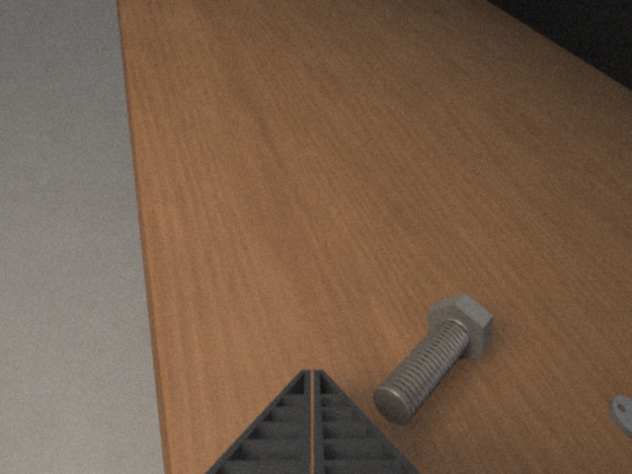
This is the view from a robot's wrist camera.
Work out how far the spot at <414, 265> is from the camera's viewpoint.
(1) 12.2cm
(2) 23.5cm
2
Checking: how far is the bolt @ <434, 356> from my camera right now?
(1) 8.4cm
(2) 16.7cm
2
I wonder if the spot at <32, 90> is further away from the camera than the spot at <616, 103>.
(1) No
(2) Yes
2
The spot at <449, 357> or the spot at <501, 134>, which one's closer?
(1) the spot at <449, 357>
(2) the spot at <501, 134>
1
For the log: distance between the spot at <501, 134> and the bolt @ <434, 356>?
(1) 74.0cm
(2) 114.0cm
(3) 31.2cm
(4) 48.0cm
3
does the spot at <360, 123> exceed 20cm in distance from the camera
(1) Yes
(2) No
1
